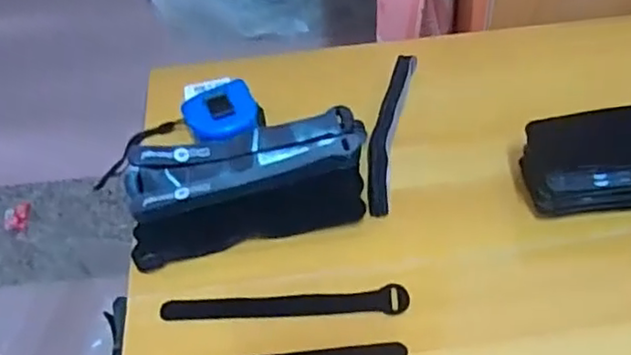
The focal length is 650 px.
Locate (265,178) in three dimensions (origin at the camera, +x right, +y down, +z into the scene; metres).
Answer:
(-0.042, 0.003, 0.569)

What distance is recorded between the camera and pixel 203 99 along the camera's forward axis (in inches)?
25.41

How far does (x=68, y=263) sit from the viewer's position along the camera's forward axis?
1192 mm

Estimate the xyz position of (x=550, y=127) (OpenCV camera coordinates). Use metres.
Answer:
(0.202, -0.042, 0.547)

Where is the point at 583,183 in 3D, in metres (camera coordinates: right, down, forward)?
(0.220, 0.006, 0.514)

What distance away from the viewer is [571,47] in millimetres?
694

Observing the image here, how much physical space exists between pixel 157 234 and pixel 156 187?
0.042 metres

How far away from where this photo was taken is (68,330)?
1.056 m

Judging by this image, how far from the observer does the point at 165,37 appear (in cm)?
159.9

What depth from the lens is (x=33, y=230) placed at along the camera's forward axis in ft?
4.098

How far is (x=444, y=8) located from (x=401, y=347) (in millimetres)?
607

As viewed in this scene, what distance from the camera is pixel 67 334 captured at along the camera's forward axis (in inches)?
41.46

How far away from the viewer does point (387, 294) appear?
0.517 m

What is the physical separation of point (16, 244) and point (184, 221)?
2.487ft

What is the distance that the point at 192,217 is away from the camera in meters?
0.614
